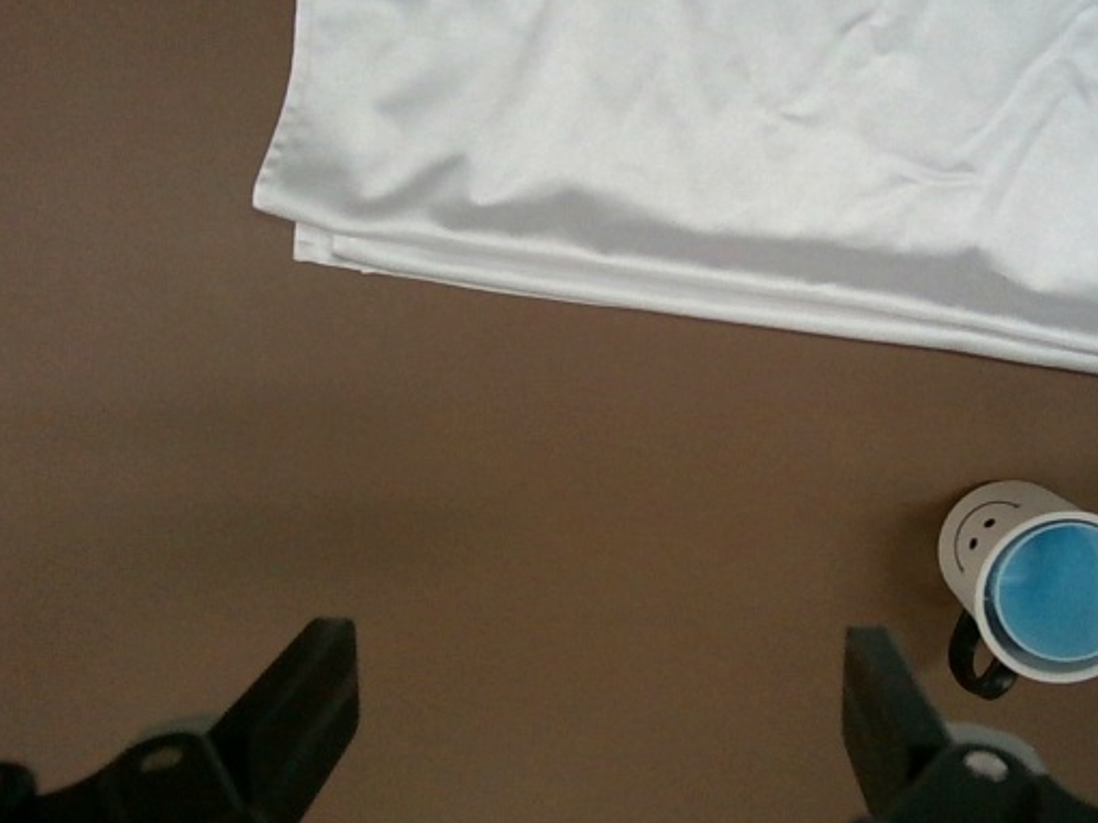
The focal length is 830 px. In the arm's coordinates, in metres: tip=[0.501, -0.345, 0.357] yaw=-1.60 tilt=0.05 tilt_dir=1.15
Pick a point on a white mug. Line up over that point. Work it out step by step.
White mug: at (1056, 586)
Spot straight below the gripper: (663, 408)
Error right in the picture ≈ 0.219 m
Error up in the picture ≈ -0.095 m
Picture right, in the arm's axes = (cos(yaw), sin(yaw)) = (cos(-1.60), sin(-1.60)) = (-0.029, -1.000)
Picture up, in the arm's axes = (-sin(yaw), cos(yaw)) = (1.000, -0.029)
Move = error right · picture right + error up · picture up = 0.219 · (-0.029, -1.000) + (-0.095) · (1.000, -0.029) = (-0.101, -0.216) m
Goal = tip + move = (0.501, -0.345) + (-0.101, -0.216) = (0.400, -0.561) m
Distance to move = √((-0.101)² + (-0.216)²) = 0.238 m
Lined up before the move (within 0.02 m)? 0.238 ≥ 0.02, so no
